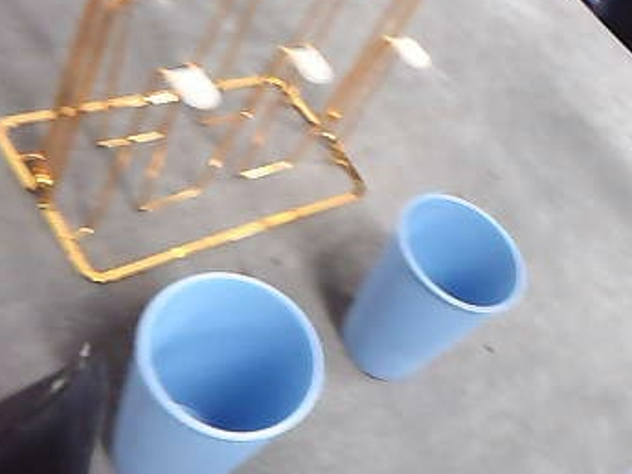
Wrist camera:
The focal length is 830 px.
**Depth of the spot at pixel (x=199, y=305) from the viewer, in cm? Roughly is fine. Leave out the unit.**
40

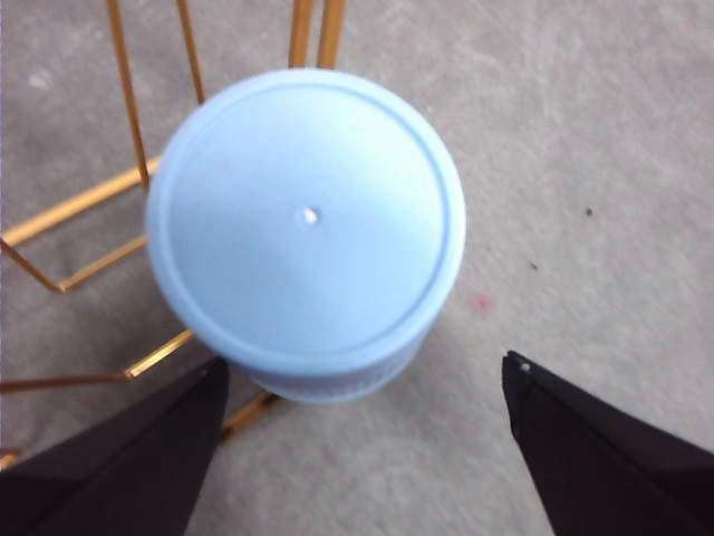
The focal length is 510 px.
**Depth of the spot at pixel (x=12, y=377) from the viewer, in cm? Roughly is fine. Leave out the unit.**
21

